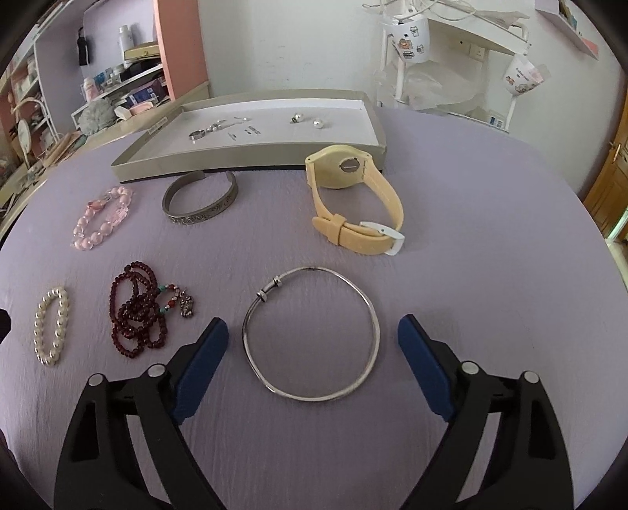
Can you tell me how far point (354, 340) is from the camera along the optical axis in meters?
0.115

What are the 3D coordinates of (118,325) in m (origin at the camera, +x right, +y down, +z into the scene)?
(-0.122, 0.044, 0.111)

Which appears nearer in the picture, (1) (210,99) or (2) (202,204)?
(2) (202,204)

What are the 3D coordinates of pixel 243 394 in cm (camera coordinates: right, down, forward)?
(-3.3, 6.7, 9.8)

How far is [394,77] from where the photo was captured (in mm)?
469

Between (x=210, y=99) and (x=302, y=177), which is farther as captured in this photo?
(x=210, y=99)

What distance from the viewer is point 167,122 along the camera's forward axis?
279mm

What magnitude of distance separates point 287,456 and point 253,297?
8.6 centimetres

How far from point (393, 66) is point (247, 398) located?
2.396 feet

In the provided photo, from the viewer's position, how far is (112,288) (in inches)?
5.04

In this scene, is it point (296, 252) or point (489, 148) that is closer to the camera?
point (296, 252)

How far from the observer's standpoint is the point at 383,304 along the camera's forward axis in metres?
0.126

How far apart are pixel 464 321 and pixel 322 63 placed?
2.707ft

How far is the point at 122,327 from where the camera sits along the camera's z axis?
4.37 inches

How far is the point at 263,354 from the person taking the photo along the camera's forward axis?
111mm

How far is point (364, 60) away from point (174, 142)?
682 millimetres

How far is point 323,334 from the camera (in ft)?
0.385
